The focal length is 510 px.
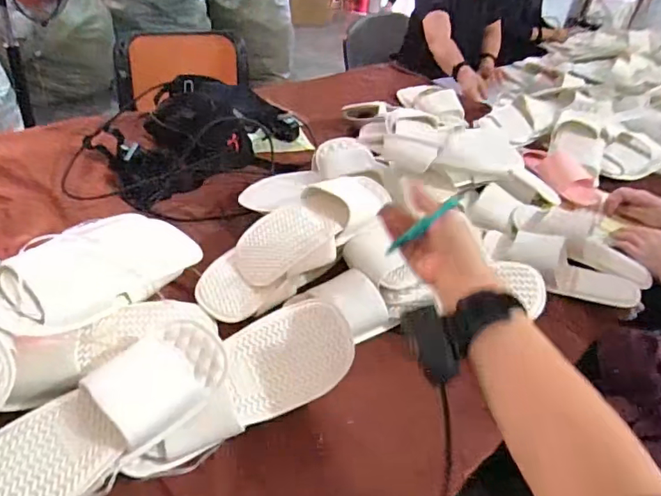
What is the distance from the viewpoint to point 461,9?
1.98 m

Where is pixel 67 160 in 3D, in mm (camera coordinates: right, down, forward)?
(-474, -158, 888)

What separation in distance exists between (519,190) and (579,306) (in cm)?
26.0

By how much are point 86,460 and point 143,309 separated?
196mm

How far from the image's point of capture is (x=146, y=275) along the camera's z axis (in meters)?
0.61

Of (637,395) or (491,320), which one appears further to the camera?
(637,395)

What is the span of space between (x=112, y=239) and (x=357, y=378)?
31.8 cm

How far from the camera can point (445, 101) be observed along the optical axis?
4.234 feet

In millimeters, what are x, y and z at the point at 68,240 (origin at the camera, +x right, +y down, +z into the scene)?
(-279, -9, 529)

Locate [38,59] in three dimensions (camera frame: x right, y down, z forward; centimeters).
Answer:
(-141.7, -91.5, 236.4)

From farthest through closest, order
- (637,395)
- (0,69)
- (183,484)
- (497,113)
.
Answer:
(0,69) > (497,113) > (637,395) > (183,484)

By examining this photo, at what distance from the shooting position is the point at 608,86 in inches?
69.59

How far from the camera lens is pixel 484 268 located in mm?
468

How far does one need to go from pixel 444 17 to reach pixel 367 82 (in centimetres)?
54.0

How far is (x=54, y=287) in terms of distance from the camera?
506mm

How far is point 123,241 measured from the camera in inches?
22.91

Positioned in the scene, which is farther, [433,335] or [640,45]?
[640,45]

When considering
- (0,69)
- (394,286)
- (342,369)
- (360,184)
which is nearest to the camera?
(342,369)

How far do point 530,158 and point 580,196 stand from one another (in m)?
0.13

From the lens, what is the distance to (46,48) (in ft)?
7.81

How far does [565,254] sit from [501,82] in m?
1.34

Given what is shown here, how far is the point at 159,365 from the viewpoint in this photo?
0.48 m

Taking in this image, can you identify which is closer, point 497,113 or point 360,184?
point 360,184
